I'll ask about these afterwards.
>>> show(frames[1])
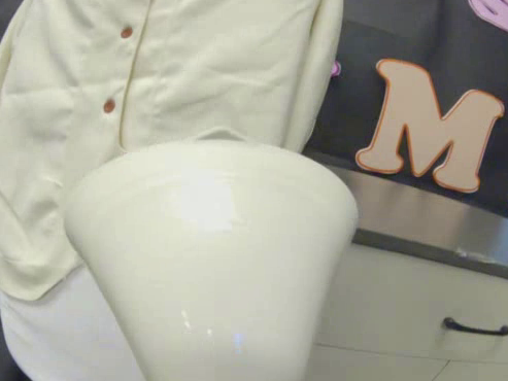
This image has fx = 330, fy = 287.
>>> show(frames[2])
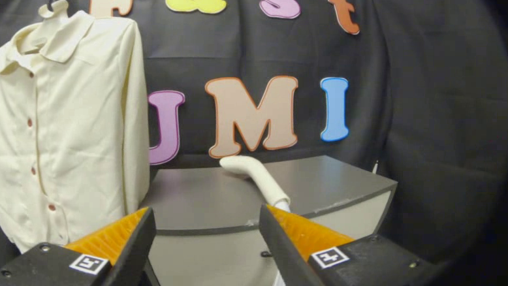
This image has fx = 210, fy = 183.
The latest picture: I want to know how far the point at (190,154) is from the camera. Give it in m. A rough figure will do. 0.73 m.
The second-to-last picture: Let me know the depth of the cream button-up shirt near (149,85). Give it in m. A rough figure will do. 0.27 m.
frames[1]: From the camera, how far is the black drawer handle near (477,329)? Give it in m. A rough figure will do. 0.27 m.
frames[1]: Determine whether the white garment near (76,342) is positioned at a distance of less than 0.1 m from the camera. No.
